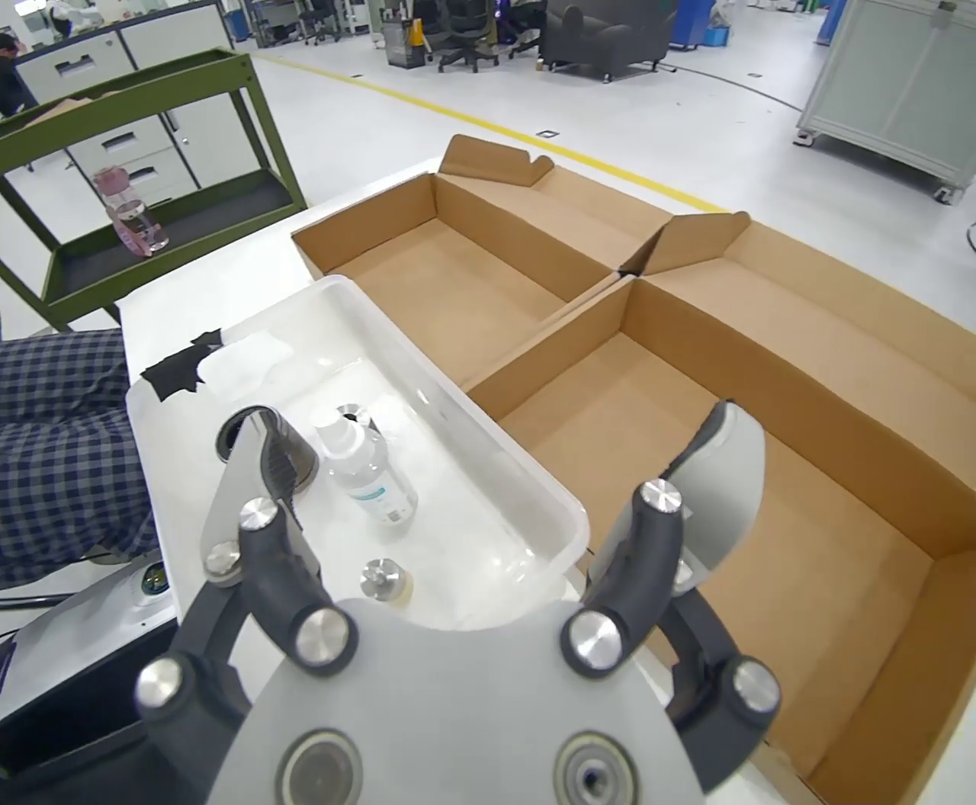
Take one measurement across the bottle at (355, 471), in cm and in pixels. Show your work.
Physical size ≈ 3.4 cm
Edges: (336, 483), (388, 453)
Apparent size = √((388 − 336)² + (483 − 453)²) = 60 px
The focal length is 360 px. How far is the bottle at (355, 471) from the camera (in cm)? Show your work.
Depth = focal length × physical size ÷ apparent size = 360 × 3.4 ÷ 60 = 20.4 cm
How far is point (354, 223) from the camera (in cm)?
46.5
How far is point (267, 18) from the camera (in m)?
4.080
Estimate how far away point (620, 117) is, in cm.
211.5
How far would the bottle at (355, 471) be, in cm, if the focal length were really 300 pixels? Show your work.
Depth = focal length × physical size ÷ apparent size = 300 × 3.4 ÷ 60 = 17.0 cm
